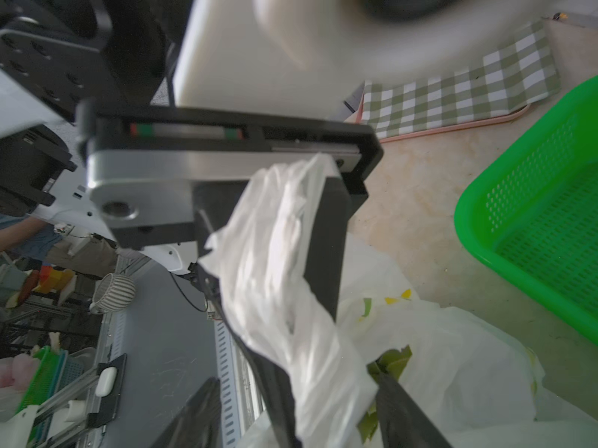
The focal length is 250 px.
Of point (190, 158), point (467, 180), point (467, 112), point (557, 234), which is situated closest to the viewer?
point (190, 158)

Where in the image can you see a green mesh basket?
[529,271]

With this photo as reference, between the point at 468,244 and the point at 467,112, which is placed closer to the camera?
the point at 468,244

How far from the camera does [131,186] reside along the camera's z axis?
0.064 meters

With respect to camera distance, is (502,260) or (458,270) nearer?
(502,260)

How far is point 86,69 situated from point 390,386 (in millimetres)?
197

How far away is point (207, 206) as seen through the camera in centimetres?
6.8

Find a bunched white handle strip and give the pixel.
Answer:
[268,271]

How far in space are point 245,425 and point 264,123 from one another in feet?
1.511

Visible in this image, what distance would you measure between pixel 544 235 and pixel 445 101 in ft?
0.933

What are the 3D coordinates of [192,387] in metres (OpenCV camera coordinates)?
(-0.211, 0.302, 0.482)

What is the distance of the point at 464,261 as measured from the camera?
0.346 metres

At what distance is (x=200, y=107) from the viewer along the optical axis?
0.078 meters

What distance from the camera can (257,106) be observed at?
8.1 cm

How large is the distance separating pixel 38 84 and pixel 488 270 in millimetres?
458

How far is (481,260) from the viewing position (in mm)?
259

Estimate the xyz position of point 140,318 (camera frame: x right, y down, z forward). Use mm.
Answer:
(-437, 243, 682)

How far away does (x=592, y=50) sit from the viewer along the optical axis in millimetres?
398

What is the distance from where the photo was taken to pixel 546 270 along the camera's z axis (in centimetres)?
29.2
